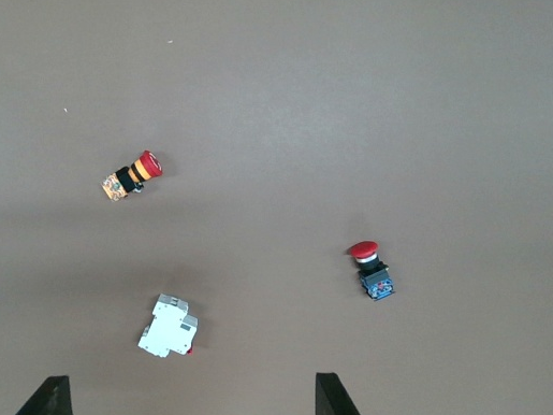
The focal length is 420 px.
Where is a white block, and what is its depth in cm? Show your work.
Pixel: (166, 327)
Endpoints: (160, 356), (184, 301)
Span in pixels = √((184 - 160)² + (356 - 301)²) = 60 px
Actual span ≈ 8.4 cm
Distance from the camera = focal length · actual span / span in pixels = 420 · 8.4 / 60 = 58.8 cm
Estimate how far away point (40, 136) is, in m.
0.57
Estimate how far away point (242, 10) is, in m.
0.54
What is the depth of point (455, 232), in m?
0.59
